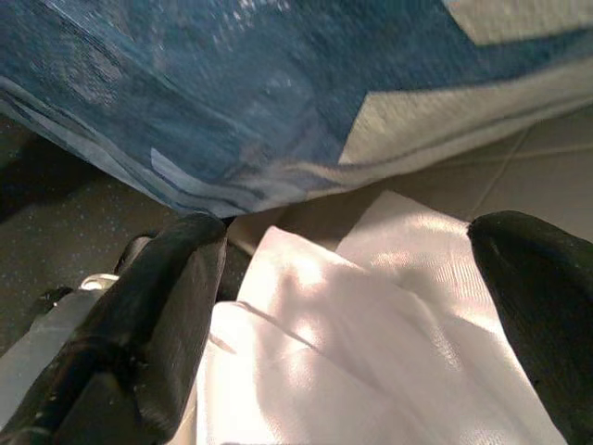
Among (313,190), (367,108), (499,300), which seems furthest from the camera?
(313,190)

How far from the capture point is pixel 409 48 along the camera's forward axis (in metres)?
0.094

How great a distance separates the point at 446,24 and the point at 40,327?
25.4 cm

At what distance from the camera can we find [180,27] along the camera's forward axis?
118 mm

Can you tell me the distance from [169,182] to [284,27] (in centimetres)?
17.0

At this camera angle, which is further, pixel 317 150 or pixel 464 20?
pixel 317 150

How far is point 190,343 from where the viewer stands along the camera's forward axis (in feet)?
0.243

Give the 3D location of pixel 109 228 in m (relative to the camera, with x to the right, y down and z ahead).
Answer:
(-0.287, 0.015, 0.573)

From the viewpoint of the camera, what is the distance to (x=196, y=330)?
0.255 ft

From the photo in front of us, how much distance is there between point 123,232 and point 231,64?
0.516 meters

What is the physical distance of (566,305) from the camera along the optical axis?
0.066m

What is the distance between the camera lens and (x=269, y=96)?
133 mm

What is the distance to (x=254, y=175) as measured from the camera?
0.210m

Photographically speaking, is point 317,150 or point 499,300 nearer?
point 499,300

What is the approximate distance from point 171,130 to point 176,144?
0.49 inches

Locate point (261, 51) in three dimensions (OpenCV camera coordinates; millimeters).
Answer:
(-11, -52, 116)

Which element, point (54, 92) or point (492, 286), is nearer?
point (492, 286)

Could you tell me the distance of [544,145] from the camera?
268mm

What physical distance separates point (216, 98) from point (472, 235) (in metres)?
0.102

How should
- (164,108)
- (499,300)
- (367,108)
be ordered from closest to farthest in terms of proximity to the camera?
(499,300), (367,108), (164,108)

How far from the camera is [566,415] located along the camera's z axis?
0.227ft

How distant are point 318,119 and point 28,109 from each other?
0.254m

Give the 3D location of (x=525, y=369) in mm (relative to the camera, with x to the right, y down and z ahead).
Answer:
(50, 33, 82)
